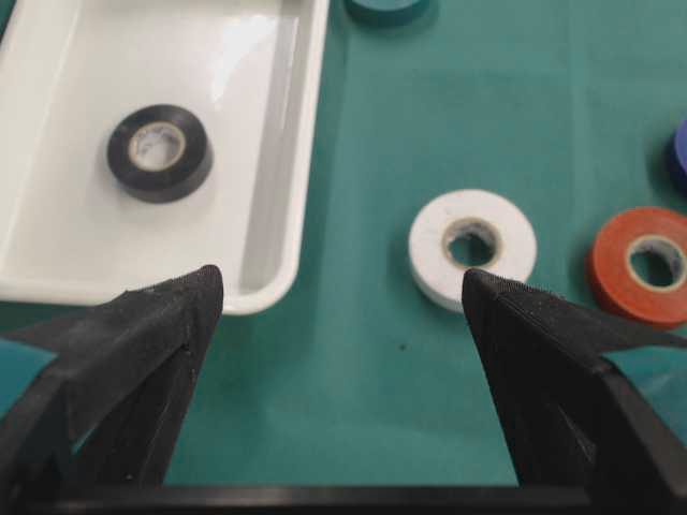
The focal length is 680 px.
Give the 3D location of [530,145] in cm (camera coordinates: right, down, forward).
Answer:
(13.6, -7.4, 47.0)

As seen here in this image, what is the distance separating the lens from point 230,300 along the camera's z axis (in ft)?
1.282

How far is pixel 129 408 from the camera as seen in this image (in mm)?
134

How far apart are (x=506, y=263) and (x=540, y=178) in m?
0.078

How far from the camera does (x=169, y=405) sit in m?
0.134

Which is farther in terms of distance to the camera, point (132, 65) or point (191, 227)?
point (132, 65)

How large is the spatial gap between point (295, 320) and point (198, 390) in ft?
0.238

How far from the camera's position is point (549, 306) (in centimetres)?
12.7

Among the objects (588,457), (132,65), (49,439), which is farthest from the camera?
(132,65)

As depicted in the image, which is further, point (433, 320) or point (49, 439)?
point (433, 320)

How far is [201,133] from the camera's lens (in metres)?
0.460

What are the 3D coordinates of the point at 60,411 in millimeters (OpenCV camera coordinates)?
(-36, 21, 90)

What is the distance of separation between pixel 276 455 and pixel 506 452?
0.132m

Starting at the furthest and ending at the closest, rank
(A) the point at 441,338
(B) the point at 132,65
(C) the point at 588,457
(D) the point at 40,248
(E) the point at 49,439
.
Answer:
(B) the point at 132,65 > (D) the point at 40,248 > (A) the point at 441,338 > (C) the point at 588,457 > (E) the point at 49,439

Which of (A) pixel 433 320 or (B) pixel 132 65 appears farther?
(B) pixel 132 65

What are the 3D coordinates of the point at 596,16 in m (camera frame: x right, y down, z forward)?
(0.198, -0.178, 0.511)

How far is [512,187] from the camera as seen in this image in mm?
458

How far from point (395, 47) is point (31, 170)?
277 millimetres

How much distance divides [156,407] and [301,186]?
11.60 inches

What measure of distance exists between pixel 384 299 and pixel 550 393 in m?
0.315

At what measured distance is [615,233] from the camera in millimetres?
421

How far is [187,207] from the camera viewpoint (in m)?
0.462

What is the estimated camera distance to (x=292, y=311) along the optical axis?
0.430 meters
